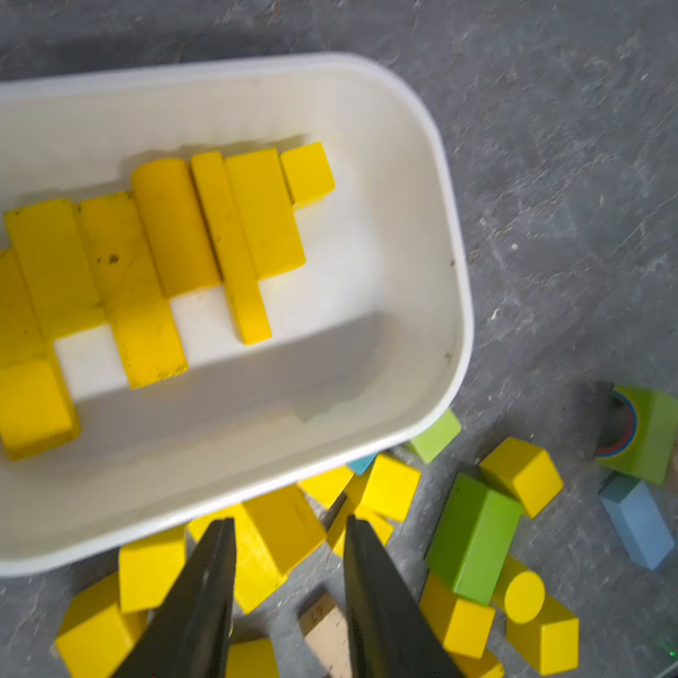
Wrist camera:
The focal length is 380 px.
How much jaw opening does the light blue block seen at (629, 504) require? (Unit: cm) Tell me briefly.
3.3 cm wide.
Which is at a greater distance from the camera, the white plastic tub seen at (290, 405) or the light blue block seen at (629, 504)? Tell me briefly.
The light blue block.
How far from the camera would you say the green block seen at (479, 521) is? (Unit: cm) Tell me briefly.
Depth: 22.5 cm.
